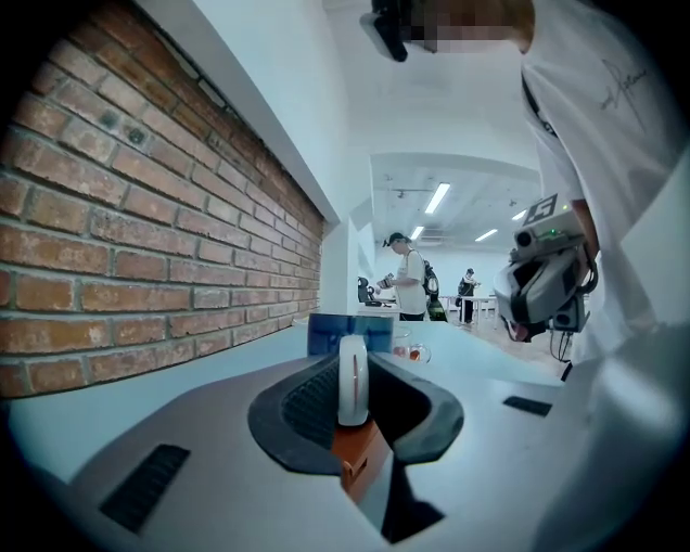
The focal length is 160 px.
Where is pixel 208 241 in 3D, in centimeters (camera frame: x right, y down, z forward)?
(-33.7, -8.6, 33.7)

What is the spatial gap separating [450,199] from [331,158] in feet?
11.229

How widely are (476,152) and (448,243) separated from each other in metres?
4.151

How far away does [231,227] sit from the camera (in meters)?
0.405

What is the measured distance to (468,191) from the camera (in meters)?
2.660

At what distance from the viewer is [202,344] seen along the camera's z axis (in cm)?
30.9

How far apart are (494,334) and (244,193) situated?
4163 mm

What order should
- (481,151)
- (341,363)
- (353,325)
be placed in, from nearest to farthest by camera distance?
1. (341,363)
2. (353,325)
3. (481,151)

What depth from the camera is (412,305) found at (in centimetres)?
161.9

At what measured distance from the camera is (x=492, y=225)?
12.283ft

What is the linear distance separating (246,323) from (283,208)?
1.593 feet

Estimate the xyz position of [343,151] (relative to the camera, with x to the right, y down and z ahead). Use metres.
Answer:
(-0.016, -0.962, 1.087)

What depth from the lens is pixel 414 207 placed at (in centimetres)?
364.9

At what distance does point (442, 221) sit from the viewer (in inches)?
162.43

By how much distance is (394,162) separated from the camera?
1.295 metres

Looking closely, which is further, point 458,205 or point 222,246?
point 458,205

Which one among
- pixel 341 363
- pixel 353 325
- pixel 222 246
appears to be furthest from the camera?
pixel 222 246

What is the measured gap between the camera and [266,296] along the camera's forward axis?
570 millimetres

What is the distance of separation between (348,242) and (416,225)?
13.988 ft

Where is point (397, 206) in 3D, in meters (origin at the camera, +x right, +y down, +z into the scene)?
(1.267, -1.684, 3.693)

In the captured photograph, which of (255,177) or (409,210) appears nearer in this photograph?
(255,177)

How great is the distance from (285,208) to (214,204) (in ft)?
1.185
